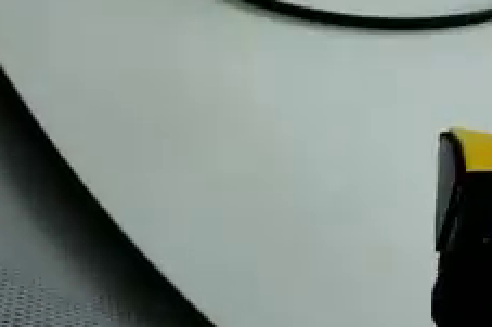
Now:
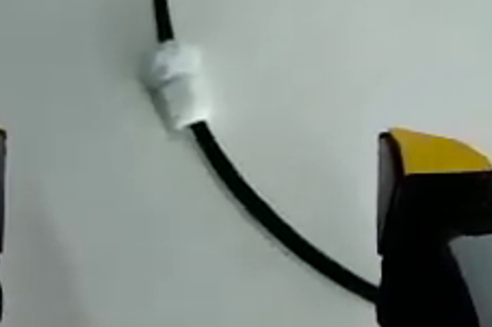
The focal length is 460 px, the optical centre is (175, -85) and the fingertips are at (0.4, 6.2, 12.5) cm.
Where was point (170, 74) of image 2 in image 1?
out of view
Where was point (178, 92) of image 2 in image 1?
out of view
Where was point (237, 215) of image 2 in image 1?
[234, 10]
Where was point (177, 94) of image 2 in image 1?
out of view
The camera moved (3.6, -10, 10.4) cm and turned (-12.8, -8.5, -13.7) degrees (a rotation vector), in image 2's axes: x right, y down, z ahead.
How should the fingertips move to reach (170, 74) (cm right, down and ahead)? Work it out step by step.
Same point in image 1: out of view, so can't triangulate
Depth ≈ 16.0 cm
Right of the camera ≈ -0.2 cm
Down from the camera ≈ 5.8 cm
From the fingertips = (right, down, depth) - fingertips = (-0.2, 5.8, 16.0) - (0.4, 6.2, 12.5) = (-0.6, -0.4, 3.5) cm
Is that point where the fingertips would close? no
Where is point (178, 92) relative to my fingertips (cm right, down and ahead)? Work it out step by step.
Same point in image 1: out of view, so can't triangulate
Depth ≈ 15.6 cm
Right of the camera ≈ 0.1 cm
Down from the camera ≈ 6.3 cm
From the fingertips = (right, down, depth) - fingertips = (0.1, 6.3, 15.6) - (0.4, 6.2, 12.5) = (-0.3, 0.1, 3.1) cm
Is that point where the fingertips would close? no
